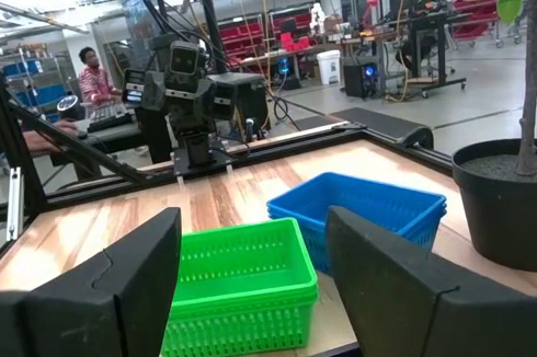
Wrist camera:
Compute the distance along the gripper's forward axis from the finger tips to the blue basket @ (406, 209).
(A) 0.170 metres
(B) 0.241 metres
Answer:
B
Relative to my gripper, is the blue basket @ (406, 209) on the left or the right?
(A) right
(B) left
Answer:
A
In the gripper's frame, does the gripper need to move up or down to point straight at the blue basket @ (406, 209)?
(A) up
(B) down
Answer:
B
